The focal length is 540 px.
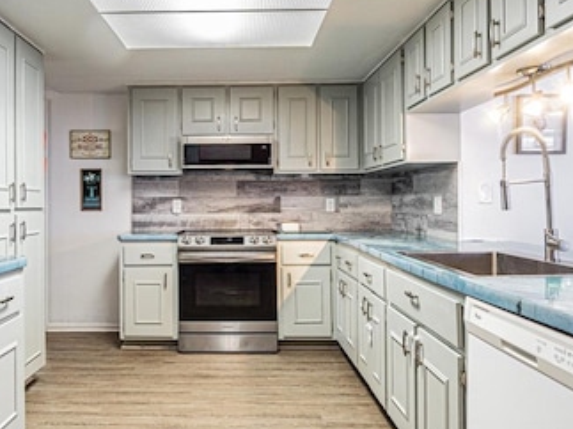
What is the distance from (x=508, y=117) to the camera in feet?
10.1

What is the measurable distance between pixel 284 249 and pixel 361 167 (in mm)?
938

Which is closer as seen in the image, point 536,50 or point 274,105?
point 536,50

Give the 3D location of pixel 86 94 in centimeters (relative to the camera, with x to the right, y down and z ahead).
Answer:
(-178, -106, 457)

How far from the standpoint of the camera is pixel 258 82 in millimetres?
4358

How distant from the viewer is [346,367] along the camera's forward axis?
3704mm

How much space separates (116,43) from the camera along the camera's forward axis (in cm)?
316

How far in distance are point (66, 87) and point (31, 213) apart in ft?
5.27

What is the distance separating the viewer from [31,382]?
322cm

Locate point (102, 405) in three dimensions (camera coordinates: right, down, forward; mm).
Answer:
(-1035, 1061, 2918)

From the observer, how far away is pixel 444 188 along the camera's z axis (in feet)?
11.9

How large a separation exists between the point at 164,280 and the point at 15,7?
223 centimetres

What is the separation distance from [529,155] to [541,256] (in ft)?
3.28

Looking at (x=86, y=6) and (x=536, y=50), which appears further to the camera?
(x=86, y=6)

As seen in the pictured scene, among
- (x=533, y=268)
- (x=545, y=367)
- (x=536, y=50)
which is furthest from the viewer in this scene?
(x=533, y=268)

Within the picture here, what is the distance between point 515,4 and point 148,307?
316 cm

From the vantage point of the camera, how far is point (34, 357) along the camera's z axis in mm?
3145

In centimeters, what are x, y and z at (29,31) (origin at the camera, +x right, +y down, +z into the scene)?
(-146, -104, 290)

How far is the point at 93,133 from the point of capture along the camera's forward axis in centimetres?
459

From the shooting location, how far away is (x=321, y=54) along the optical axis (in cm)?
355

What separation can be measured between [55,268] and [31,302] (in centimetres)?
154

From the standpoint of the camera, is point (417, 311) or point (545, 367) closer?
point (545, 367)

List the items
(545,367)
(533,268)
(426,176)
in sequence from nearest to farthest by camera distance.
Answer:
(545,367), (533,268), (426,176)
